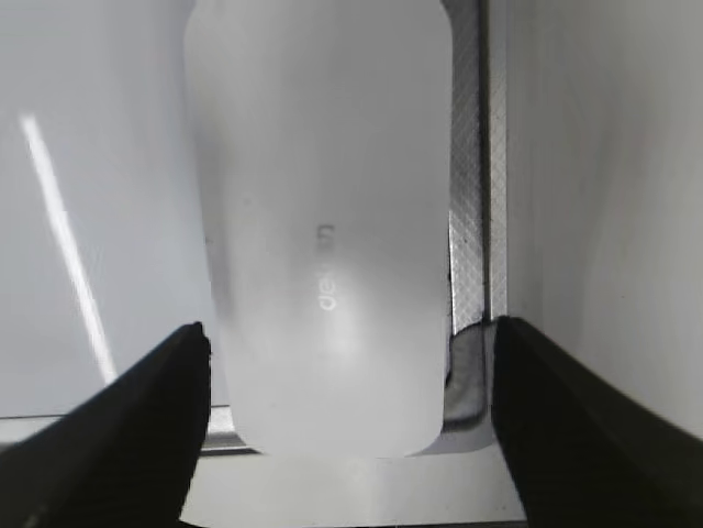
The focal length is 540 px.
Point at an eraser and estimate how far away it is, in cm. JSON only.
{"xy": [319, 220], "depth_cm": 13.5}
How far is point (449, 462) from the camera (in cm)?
21.1
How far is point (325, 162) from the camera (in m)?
0.13
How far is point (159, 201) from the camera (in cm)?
17.2
